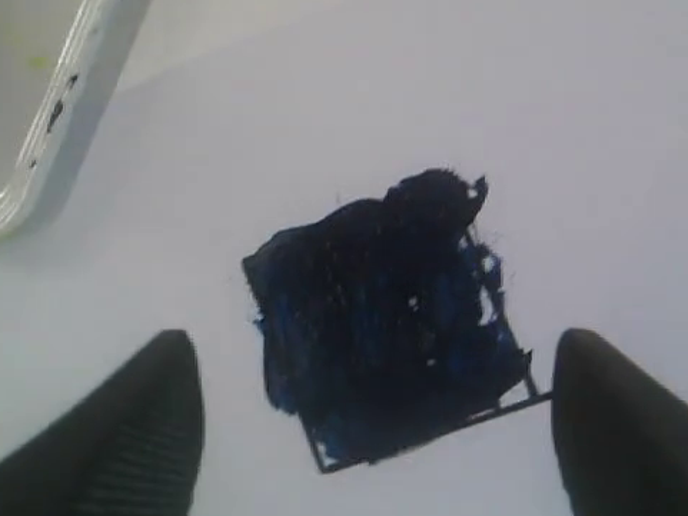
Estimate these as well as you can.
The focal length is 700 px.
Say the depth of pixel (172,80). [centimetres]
28.2 centimetres or so.
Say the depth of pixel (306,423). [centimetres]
25.8 centimetres or so.
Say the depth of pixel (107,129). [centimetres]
28.6 centimetres or so.
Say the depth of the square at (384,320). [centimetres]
25.4 centimetres or so.
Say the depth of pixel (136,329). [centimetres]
27.7 centimetres or so.
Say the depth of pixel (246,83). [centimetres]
27.5 centimetres or so.
